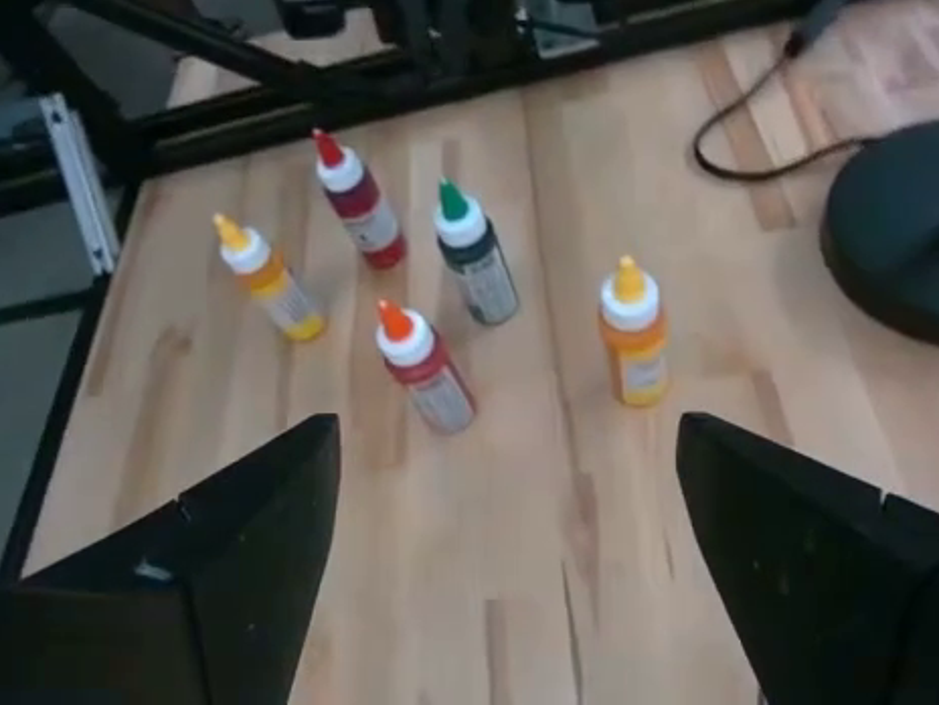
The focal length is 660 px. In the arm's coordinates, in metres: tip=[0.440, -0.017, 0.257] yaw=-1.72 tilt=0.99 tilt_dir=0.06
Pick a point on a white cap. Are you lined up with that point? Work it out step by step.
White cap: at (405, 351)
Where the gripper would land if lowered straight down: (647, 669)
Offset right in the picture ~ -0.094 m
Offset up in the picture ~ 0.140 m
Picture right, in the arm's axes = (cos(yaw), sin(yaw)) = (cos(-1.72), sin(-1.72)) = (-0.149, -0.989)
Picture up, in the arm's axes = (-sin(yaw), cos(yaw)) = (0.989, -0.149)
Move = offset right * picture right + offset up * picture up = -0.094 * (-0.149, -0.989) + 0.140 * (0.989, -0.149) = (0.152, 0.072) m
New position = tip + move = (0.440, -0.017) + (0.152, 0.072) = (0.592, 0.055) m
Length of the move = sqrt(0.152**2 + 0.072**2) = 0.168 m
Lined up (within 0.02 m)? 0.168 >= 0.02, so no
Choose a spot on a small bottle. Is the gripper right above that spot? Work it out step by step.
Small bottle: at (251, 258)
Where the gripper would land if lowered straight down: (647, 669)
Offset right in the picture ~ -0.199 m
Offset up in the picture ~ 0.224 m
Picture right, in the arm's axes = (cos(yaw), sin(yaw)) = (cos(-1.72), sin(-1.72)) = (-0.149, -0.989)
Picture up, in the arm's axes = (-sin(yaw), cos(yaw)) = (0.989, -0.149)
Move = offset right * picture right + offset up * picture up = -0.199 * (-0.149, -0.989) + 0.224 * (0.989, -0.149) = (0.251, 0.163) m
New position = tip + move = (0.440, -0.017) + (0.251, 0.163) = (0.691, 0.146) m
Length of the move = sqrt(0.251**2 + 0.163**2) = 0.299 m
Lined up (within 0.02 m)? 0.299 >= 0.02, so no
